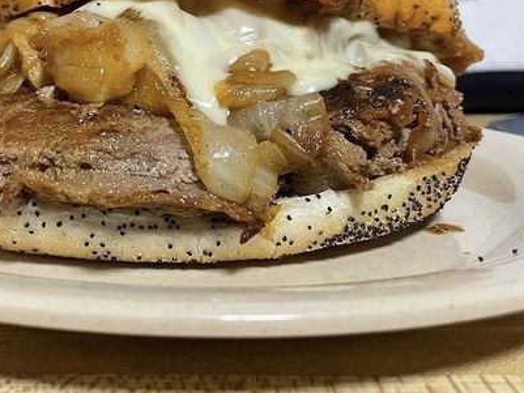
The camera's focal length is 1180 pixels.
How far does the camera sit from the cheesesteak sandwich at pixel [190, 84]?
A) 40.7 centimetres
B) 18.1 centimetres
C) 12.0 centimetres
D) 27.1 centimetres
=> D
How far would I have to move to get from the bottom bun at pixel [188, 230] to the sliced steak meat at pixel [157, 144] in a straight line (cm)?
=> 2.0 centimetres.
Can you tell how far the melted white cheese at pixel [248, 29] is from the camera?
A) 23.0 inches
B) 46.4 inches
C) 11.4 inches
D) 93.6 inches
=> C
